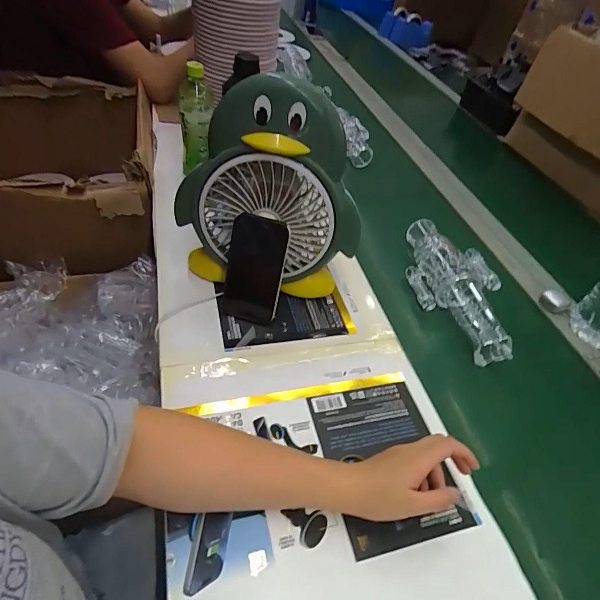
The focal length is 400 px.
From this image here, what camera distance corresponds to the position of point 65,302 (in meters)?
0.747

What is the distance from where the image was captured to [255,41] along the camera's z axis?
1.155 meters

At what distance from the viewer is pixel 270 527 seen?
1.318 feet

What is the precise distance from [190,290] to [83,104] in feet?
2.239

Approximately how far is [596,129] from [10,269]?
47.06 inches

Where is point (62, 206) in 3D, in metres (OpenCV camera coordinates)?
(-0.430, -0.169, 0.726)

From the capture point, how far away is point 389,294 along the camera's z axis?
1132 millimetres

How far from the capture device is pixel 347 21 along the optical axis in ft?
7.519

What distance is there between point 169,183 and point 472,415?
84.0cm

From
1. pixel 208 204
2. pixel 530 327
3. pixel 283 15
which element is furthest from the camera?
pixel 283 15

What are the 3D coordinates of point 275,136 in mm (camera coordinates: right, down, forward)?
(-30, -197, 485)

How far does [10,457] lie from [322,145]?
450 mm

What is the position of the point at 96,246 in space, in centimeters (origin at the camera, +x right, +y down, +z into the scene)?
(-38.6, -10.2, 76.2)

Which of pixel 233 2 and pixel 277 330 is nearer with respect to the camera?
pixel 277 330

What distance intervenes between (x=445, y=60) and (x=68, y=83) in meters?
1.381

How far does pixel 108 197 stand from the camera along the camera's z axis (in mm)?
743

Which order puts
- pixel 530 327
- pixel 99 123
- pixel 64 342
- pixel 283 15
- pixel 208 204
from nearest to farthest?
pixel 208 204 < pixel 64 342 < pixel 530 327 < pixel 99 123 < pixel 283 15

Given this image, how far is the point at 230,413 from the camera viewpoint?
48.5 cm

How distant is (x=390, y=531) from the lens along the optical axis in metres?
0.414

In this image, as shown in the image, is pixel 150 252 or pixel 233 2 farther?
pixel 233 2

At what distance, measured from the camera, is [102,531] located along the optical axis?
51.4cm

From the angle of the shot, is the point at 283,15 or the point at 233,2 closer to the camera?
the point at 233,2
